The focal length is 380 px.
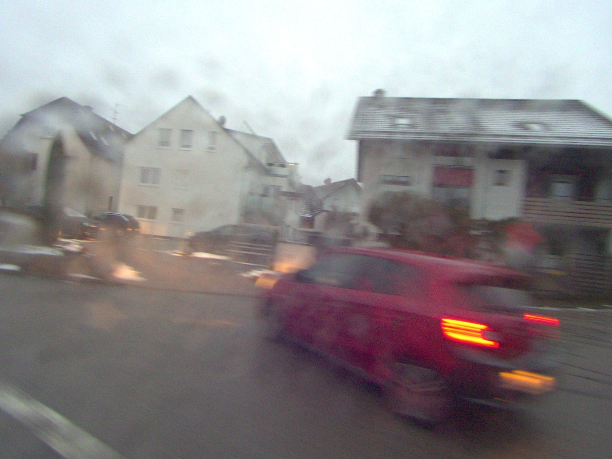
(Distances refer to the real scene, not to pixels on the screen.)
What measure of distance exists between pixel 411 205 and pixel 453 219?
2436mm

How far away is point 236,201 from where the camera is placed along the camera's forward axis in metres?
27.9

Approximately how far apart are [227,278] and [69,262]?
4244 mm

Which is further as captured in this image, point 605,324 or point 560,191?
point 560,191

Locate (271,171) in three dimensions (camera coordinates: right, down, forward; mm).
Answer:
(-2911, -4634, 31504)

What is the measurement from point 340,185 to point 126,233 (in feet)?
170

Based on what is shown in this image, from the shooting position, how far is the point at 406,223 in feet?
43.1

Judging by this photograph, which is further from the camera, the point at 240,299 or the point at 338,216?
the point at 338,216

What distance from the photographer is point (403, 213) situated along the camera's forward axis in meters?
14.0

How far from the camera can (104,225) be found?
20.1 meters

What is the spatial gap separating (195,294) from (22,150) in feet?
97.7

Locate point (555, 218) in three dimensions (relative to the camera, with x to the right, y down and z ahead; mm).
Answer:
(11403, -483, 17914)

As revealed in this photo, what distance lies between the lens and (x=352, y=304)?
404 centimetres

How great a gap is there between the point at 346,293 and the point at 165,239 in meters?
26.7

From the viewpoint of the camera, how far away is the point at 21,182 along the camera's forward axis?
2842 cm

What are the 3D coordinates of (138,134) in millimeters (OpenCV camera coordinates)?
(-13000, -7114, 28840)

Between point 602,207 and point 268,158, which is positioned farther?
point 268,158

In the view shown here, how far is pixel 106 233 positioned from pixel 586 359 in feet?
68.2

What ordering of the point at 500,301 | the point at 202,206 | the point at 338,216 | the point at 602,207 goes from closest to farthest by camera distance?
the point at 500,301
the point at 602,207
the point at 202,206
the point at 338,216

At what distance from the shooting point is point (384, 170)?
63.9 feet

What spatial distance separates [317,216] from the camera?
49.8 m

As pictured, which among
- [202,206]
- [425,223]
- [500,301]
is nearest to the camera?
[500,301]

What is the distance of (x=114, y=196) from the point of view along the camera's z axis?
33553 millimetres
